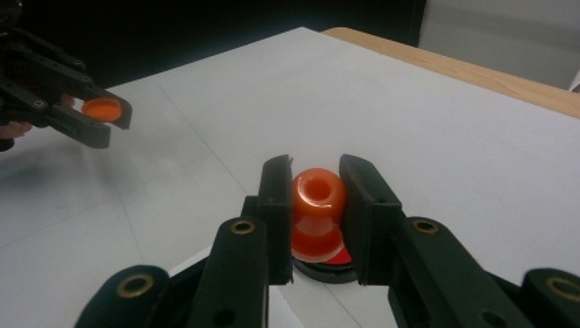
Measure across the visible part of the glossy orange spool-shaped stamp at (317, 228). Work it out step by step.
Physical size ≈ 3.0 cm
Opposite edges: (317, 262), (319, 169)
Size in pixels = √((319 − 317)² + (262 − 169)²) = 93 px
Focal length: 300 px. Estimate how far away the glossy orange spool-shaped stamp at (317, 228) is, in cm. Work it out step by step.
Distance from the camera = focal length × physical size / size in pixels = 300 × 3.0 / 93 = 9.7 cm
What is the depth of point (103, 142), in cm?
21.6
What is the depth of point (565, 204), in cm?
21.0
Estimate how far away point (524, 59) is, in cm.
133.3
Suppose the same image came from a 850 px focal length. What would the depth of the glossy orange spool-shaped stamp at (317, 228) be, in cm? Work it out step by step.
Distance from the camera = focal length × physical size / size in pixels = 850 × 3.0 / 93 = 27.4 cm
